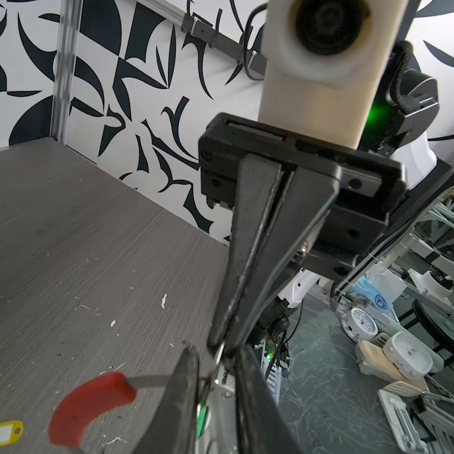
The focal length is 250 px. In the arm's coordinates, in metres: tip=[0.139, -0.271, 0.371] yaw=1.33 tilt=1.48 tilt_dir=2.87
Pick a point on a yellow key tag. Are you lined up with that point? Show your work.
Yellow key tag: pixel (0, 433)
Spot straight below the gripper: (213, 363)
Offset right in the picture: about -0.127 m
Offset up in the picture: about 0.077 m, after correcting for the viewing angle (in raw pixels, the point is below the landing spot)
Picture right, in the arm's axes = (cos(yaw), sin(yaw)) = (cos(1.33), sin(1.33)) = (0.238, 0.971)
Picture up, in the arm's axes = (-sin(yaw), cos(yaw)) = (-0.971, 0.238)
Move = offset right * picture right + offset up * picture up = -0.127 * (0.238, 0.971) + 0.077 * (-0.971, 0.238) = (-0.105, -0.105) m
Target = tip + move = (0.139, -0.271) + (-0.105, -0.105) = (0.034, -0.376) m
Distance to move = sqrt((-0.105)^2 + (-0.105)^2) = 0.148 m
Lined up (within 0.02 m)? 0.148 >= 0.02, so no
